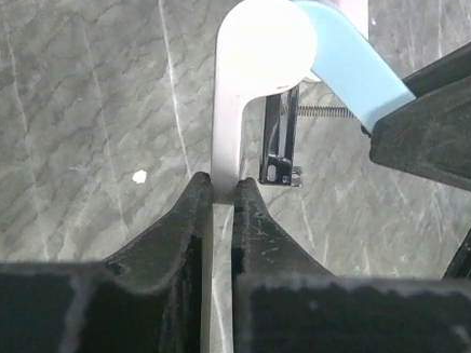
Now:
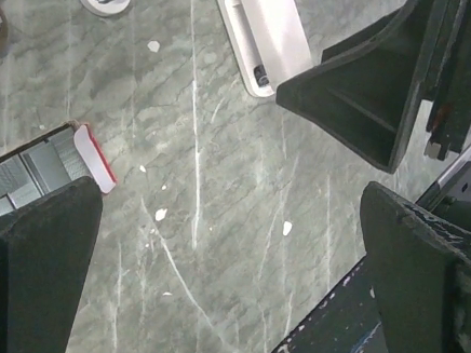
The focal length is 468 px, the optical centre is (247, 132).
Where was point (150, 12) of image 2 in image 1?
[129, 137]
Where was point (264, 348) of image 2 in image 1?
out of view
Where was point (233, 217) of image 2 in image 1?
hidden
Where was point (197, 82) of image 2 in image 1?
hidden
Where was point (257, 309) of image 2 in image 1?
out of view
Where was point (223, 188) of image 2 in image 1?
hidden
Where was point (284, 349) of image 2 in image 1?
out of view
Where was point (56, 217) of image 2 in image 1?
on the gripper
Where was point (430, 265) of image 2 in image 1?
on the gripper
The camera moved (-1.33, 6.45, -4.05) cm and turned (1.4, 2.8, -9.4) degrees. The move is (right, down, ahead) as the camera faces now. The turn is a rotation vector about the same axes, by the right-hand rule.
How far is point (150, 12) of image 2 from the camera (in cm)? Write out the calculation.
Same point in image 1: (129, 137)
Lens distortion: small
Corrected for the turn = (129, 137) rotated by (-1.4, -2.8, 9.4) degrees = (104, 127)
Parallax in y = 127 - 12 = 115 px
Pixels from centre = 127 - 132 = -5 px
Depth = (focal length * move down - pixels from centre * move ahead) / parallax = (468 * 6.45 - (-5) * (-4.05)) / 115 = (3018.6 - 20.25) / 115 = 2998.35 / 115 = 26.1 cm
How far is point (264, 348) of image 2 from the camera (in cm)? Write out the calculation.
Same point in image 1: out of view, so can't triangulate
Estimated depth ≈ 32.1 cm
